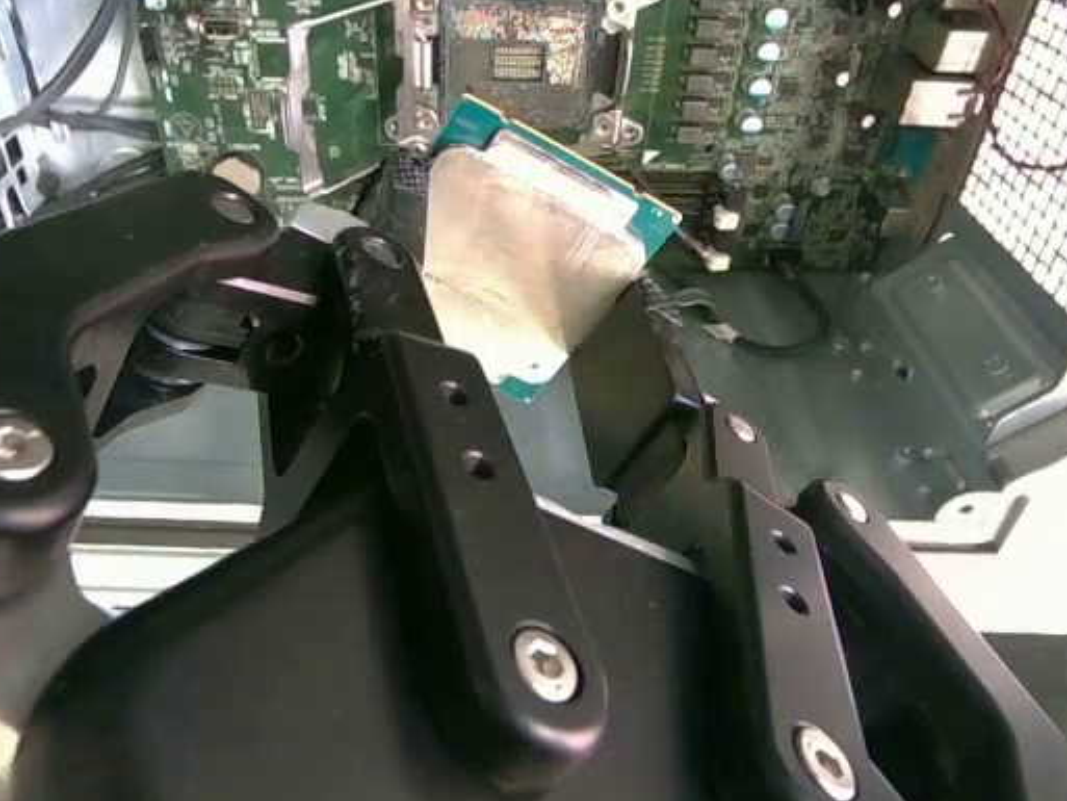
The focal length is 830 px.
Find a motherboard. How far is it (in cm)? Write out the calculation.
Location: (718, 3)
Endpoints: (142, 39), (986, 39)
Size in pixels = 986 - 142 = 844 px
Physical size: about 30.0 cm
Distance = focal length * physical size / size in pixels = 830 * 30.0 / 844 = 29.5 cm
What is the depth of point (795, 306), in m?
0.34
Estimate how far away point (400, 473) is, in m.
0.08
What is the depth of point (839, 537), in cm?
10.5
